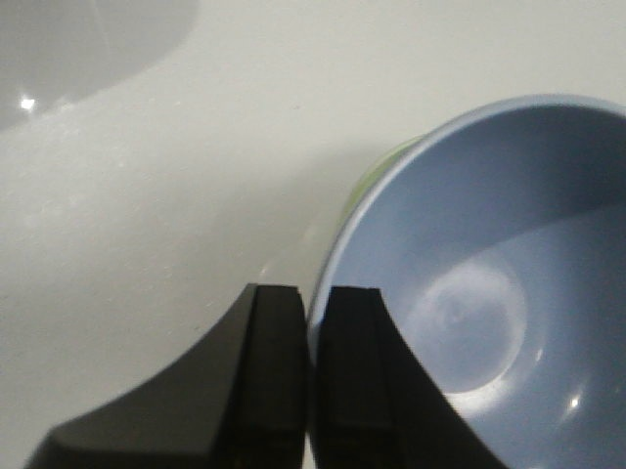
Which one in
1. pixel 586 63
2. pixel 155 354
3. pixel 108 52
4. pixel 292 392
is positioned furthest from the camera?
pixel 586 63

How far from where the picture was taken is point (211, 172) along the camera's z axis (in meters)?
0.281

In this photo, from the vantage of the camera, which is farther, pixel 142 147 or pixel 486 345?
pixel 142 147

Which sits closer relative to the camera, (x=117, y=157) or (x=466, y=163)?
(x=466, y=163)

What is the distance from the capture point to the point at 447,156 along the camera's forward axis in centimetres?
13.2

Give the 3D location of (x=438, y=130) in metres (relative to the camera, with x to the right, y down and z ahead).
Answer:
(0.031, -0.021, 0.121)

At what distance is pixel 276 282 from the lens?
0.276 meters

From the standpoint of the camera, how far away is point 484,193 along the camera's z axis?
0.479ft

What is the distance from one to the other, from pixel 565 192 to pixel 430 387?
3.81 inches

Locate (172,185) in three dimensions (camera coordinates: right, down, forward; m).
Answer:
(-0.081, -0.016, 0.276)

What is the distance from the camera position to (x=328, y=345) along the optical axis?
0.091 meters

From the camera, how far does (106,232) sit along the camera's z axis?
0.265 meters

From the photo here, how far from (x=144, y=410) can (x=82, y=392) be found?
0.707 ft

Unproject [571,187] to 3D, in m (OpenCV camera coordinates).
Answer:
(0.079, -0.008, 0.148)

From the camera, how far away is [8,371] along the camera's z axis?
0.244 m

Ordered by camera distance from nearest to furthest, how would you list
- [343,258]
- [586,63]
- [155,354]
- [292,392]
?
[292,392]
[343,258]
[155,354]
[586,63]

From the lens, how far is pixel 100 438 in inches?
2.38

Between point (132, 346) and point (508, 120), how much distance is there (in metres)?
0.219

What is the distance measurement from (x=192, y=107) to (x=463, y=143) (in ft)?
0.649

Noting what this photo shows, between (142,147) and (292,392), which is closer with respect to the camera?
(292,392)

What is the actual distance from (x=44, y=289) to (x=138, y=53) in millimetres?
144

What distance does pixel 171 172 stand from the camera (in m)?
0.277

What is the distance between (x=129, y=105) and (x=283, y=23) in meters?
0.108
